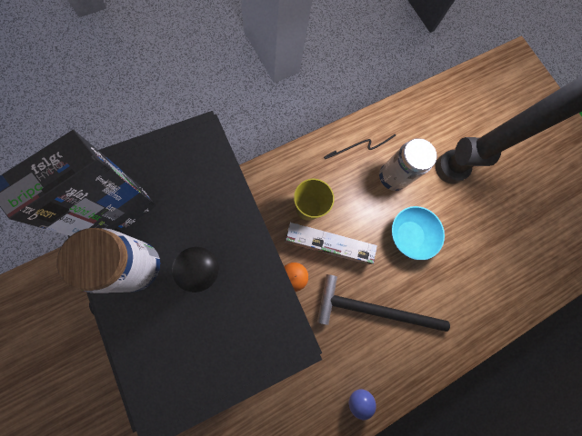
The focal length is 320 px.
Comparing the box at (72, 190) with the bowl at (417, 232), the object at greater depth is the bowl.
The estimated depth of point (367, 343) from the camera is 73.5 cm.
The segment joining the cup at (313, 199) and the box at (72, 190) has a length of 56.4 cm.
